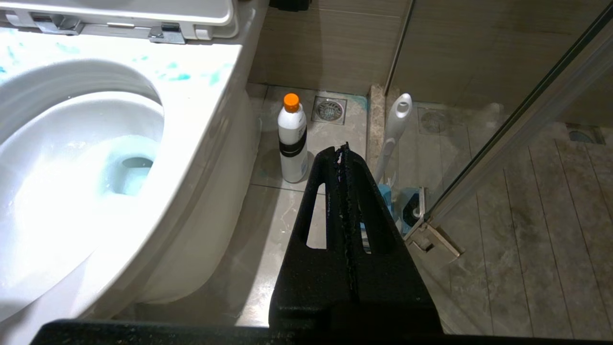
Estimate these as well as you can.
Input: To move the toilet bowl near (130, 123) toward the middle of the image, do I slide it right or left?
Output: Right.
Input: Which way should the gripper drift, left or right, to bump into the toilet bowl near (130, 123)?
Output: Left.
